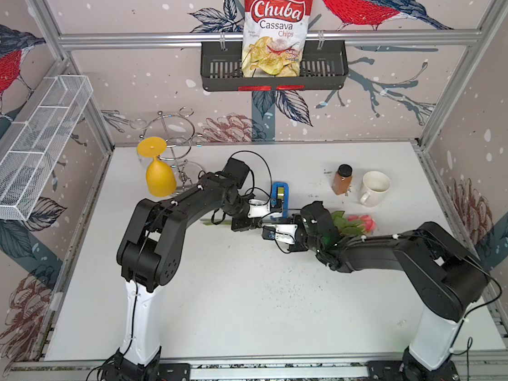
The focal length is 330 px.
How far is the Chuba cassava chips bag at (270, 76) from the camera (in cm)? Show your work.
Opposite edges: (242, 76), (298, 77)
Real size ≈ 15.4 cm
Size in the image = √((298 - 242)² + (77 - 76)²) = 56 px
Distance = focal length × real size / size in the image = 330 × 15.4 / 56 = 90.8 cm
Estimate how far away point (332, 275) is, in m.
0.914
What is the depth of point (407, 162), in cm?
119.1
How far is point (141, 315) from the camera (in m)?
0.589
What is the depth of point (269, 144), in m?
1.264
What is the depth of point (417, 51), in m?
1.005
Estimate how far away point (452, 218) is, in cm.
106.8
